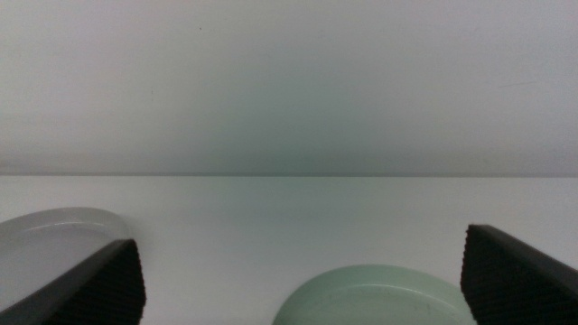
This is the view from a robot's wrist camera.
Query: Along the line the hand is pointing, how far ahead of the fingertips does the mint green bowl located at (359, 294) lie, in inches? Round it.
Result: 9
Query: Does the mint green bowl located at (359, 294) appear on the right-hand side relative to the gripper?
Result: yes
